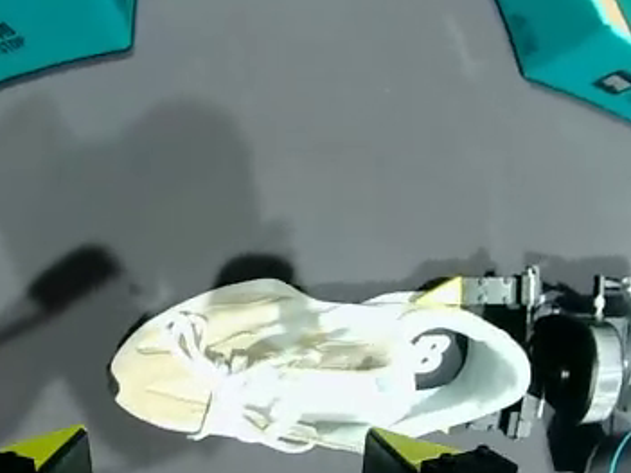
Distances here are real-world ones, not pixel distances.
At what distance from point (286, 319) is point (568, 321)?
210 mm

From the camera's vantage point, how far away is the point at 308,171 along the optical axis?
0.307 meters

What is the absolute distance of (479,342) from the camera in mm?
258

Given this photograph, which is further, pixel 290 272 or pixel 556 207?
pixel 556 207

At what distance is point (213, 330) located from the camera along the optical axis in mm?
224

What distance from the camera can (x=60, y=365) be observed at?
0.853 feet

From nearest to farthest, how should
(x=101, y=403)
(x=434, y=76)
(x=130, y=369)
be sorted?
(x=130, y=369)
(x=101, y=403)
(x=434, y=76)

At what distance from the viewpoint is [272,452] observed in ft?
0.948

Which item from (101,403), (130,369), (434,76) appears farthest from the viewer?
(434,76)

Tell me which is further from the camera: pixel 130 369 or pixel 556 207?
pixel 556 207

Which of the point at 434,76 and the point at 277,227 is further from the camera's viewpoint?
the point at 434,76

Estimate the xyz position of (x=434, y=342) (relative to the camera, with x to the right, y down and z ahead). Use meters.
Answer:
(0.093, 0.077, 0.273)

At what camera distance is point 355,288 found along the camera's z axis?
30.8 centimetres

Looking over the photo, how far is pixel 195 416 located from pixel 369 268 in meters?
0.177

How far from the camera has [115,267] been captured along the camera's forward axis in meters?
0.275

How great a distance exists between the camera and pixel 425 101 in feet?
1.081

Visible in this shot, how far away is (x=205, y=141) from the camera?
0.294 metres

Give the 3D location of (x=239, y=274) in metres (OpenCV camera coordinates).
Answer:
(-0.059, 0.029, 0.293)

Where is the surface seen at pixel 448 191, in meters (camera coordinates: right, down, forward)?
(0.120, -0.043, 0.328)

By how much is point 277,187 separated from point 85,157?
16.5 cm

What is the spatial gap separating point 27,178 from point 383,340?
317 mm

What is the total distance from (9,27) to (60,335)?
10.59 inches

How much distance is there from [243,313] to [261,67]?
0.209m
